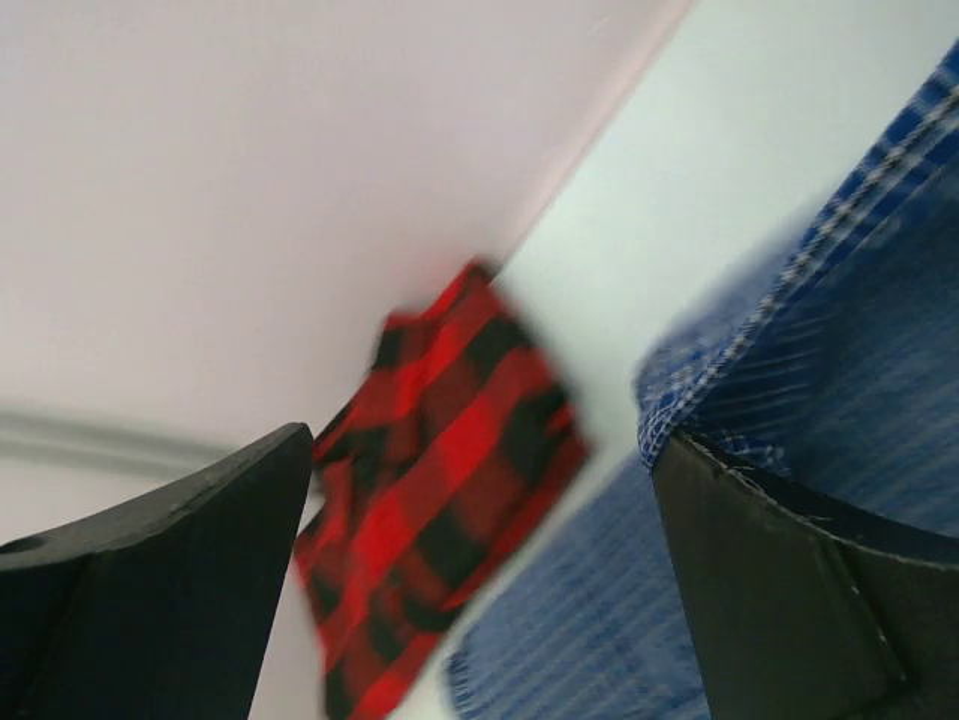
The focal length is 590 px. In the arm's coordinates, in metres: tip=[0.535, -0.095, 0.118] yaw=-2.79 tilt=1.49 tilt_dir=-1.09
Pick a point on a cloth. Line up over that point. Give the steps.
Cloth: at (817, 371)
Where the gripper would land: (739, 501)
Gap right in the image ≈ 0.054 m
Gap up in the image ≈ 0.013 m
Image right, in the arm's axes = (cos(yaw), sin(yaw)) = (cos(-2.79), sin(-2.79)) = (-0.939, -0.344)
Image up, in the arm's axes = (-sin(yaw), cos(yaw)) = (0.344, -0.939)
Move = gap right * image right + gap up * image up = 0.054 * (-0.939, -0.344) + 0.013 * (0.344, -0.939) = (-0.046, -0.031) m
Target = tip + move = (0.535, -0.095) + (-0.046, -0.031) = (0.489, -0.126) m
Length of the move = sqrt((-0.046)^2 + (-0.031)^2) = 0.055 m
Lined up to begin with (within 0.02 m)? 0.055 >= 0.02, so no
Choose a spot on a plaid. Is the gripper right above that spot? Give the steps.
Plaid: at (454, 449)
Where the gripper would land: (739, 501)
Gap right in the image ≈ -0.135 m
Gap up in the image ≈ 0.059 m
Image right, in the arm's axes = (cos(yaw), sin(yaw)) = (cos(-2.79), sin(-2.79)) = (-0.939, -0.344)
Image up, in the arm's axes = (-sin(yaw), cos(yaw)) = (0.344, -0.939)
Move = gap right * image right + gap up * image up = -0.135 * (-0.939, -0.344) + 0.059 * (0.344, -0.939) = (0.147, -0.009) m
Target = tip + move = (0.535, -0.095) + (0.147, -0.009) = (0.682, -0.104) m
Length of the move = sqrt(0.147^2 + (-0.009)^2) = 0.147 m
Lined up (within 0.02 m)? 0.147 >= 0.02, so no
